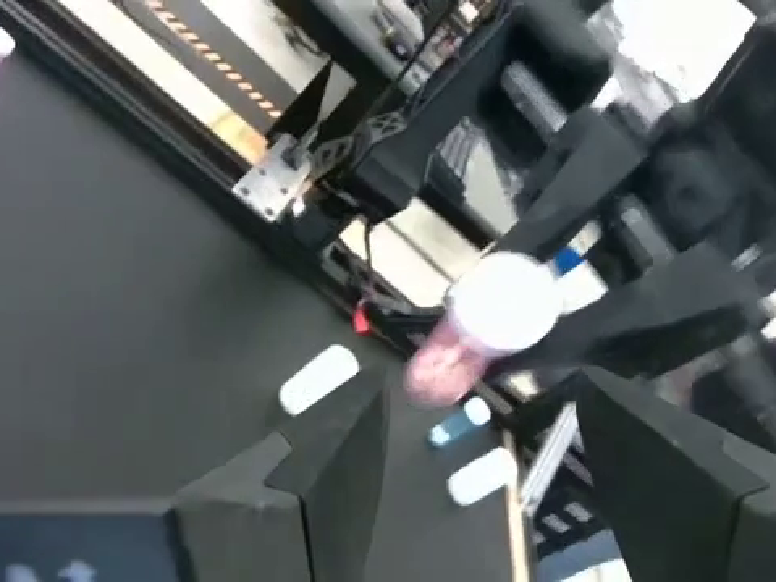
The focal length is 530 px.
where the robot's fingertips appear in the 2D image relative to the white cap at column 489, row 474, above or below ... above
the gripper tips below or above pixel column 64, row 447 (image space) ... above
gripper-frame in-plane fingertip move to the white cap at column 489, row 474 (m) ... right: 0.04 and down: 0.27
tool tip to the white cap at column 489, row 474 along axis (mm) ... 313
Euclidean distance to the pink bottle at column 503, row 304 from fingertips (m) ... 0.03
